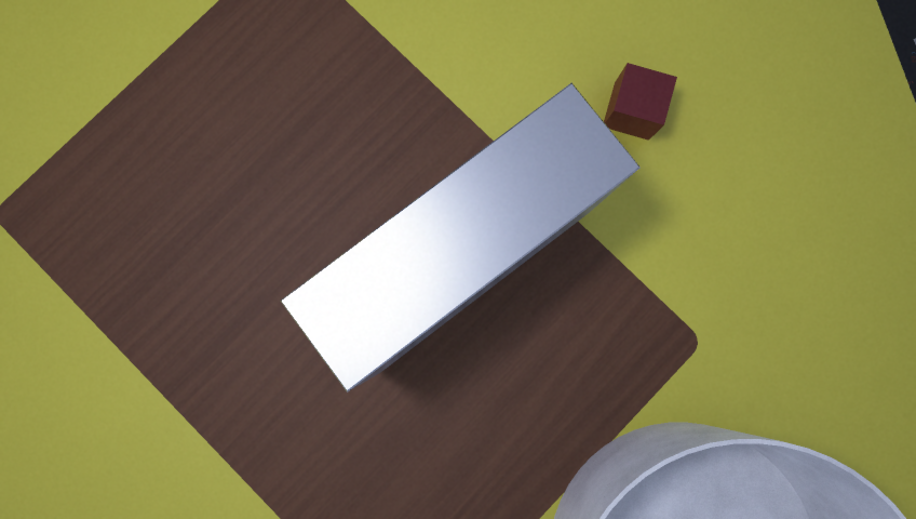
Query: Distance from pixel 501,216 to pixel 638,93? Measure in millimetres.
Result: 165 mm.
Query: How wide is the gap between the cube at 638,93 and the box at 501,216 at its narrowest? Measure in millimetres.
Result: 46 mm.
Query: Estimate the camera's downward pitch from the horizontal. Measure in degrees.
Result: 84°.
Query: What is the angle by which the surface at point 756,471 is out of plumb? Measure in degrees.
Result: 90°.
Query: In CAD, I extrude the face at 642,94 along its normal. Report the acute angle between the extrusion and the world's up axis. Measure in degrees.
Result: 0°.
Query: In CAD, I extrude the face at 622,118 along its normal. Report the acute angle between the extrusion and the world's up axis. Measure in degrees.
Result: 89°.
